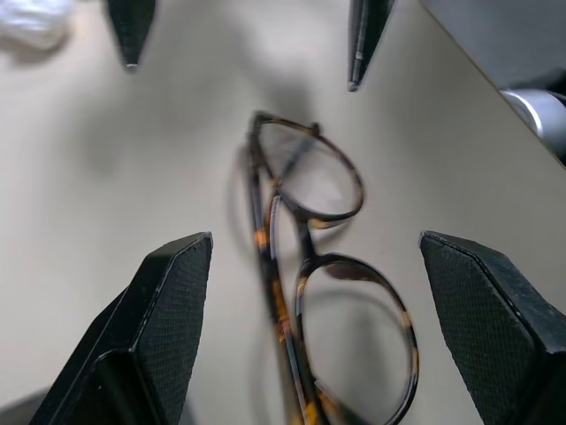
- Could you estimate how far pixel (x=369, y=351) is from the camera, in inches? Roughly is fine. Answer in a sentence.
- Pixel (x=369, y=351) is at a depth of 5in.
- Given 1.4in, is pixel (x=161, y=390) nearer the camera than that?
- No
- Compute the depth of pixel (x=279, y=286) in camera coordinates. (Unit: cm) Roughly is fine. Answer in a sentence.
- From the viewpoint of this photo, pixel (x=279, y=286) is 13cm away.
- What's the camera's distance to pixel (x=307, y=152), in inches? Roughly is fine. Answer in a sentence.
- The camera is separated from pixel (x=307, y=152) by 6in.
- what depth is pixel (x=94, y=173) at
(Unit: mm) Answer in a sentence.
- Pixel (x=94, y=173) has a depth from the camera of 158mm.
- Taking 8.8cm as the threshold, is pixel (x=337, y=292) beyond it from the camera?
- Yes
